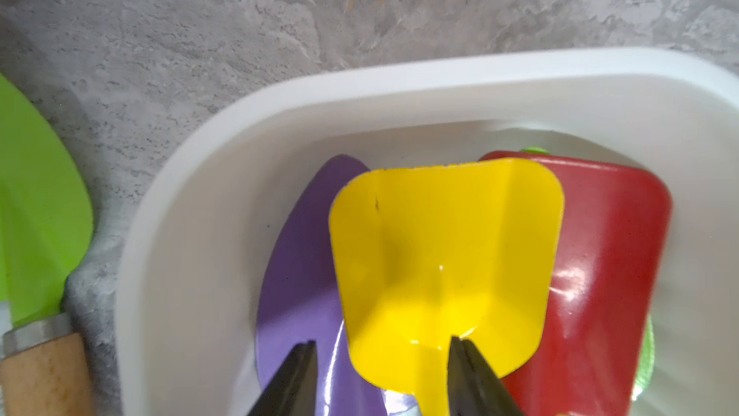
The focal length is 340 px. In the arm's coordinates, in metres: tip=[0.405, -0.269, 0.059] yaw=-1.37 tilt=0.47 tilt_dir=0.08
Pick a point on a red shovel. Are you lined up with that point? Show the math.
Red shovel: pixel (577, 380)
Going straight down, the gripper lands at: (378, 317)
Gap right in the picture ≈ 0.072 m
Gap up in the picture ≈ -0.025 m
Picture right, in the arm's axes = (cos(yaw), sin(yaw)) = (cos(-1.37), sin(-1.37)) = (0.199, -0.980)
Picture up, in the arm's axes = (-sin(yaw), cos(yaw)) = (0.980, 0.199)
Move = gap right · picture right + gap up · picture up = 0.072 · (0.199, -0.980) + (-0.025) · (0.980, 0.199) = (-0.010, -0.076) m
Target = tip + move = (0.405, -0.269) + (-0.010, -0.076) = (0.395, -0.345) m
Length of the move = √((-0.010)² + (-0.076)²) = 0.077 m
Lined up (within 0.02 m)? 0.077 ≥ 0.02, so no
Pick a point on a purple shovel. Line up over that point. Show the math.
Purple shovel: pixel (298, 309)
Going straight down, the gripper lands at: (378, 317)
Gap right in the picture ≈ -0.028 m
Gap up in the picture ≈ 0.002 m
Picture right, in the arm's axes = (cos(yaw), sin(yaw)) = (cos(-1.37), sin(-1.37)) = (0.199, -0.980)
Picture up, in the arm's axes = (-sin(yaw), cos(yaw)) = (0.980, 0.199)
Move = gap right · picture right + gap up · picture up = -0.028 · (0.199, -0.980) + 0.002 · (0.980, 0.199) = (-0.004, 0.028) m
Target = tip + move = (0.405, -0.269) + (-0.004, 0.028) = (0.401, -0.241) m
Length of the move = √((-0.004)² + 0.028²) = 0.028 m
Lined up before moving (within 0.02 m)? 0.028 ≥ 0.02, so no
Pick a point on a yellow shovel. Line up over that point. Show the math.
Yellow shovel: pixel (442, 237)
Going straight down, the gripper lands at: (378, 317)
Gap right in the picture ≈ 0.021 m
Gap up in the picture ≈ 0.025 m
Picture right, in the arm's axes = (cos(yaw), sin(yaw)) = (cos(-1.37), sin(-1.37)) = (0.199, -0.980)
Picture up, in the arm's axes = (-sin(yaw), cos(yaw)) = (0.980, 0.199)
Move = gap right · picture right + gap up · picture up = 0.021 · (0.199, -0.980) + 0.025 · (0.980, 0.199) = (0.029, -0.016) m
Target = tip + move = (0.405, -0.269) + (0.029, -0.016) = (0.434, -0.285) m
Length of the move = √(0.029² + (-0.016)²) = 0.033 m
Lined up before moving (within 0.02 m)? 0.033 ≥ 0.02, so no
